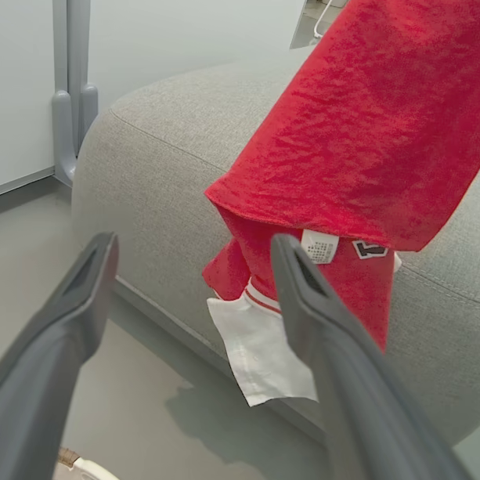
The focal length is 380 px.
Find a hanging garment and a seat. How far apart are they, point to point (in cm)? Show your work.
Hanging garment: pixel (386, 111), depth ≈ 23.2 cm
Seat: pixel (152, 152), depth ≈ 44.1 cm
Difference in the image plane ≈ 16.2 cm
Depth difference = 44.1 - 23.2 = 20.9 cm
Distance = sqrt(difference in the image plane^2 + depth difference^2) = sqrt(16.2^2 + 20.9^2) = 26.4 cm
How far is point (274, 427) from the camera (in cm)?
52.8
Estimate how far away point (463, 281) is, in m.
0.331
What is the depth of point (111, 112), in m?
0.488
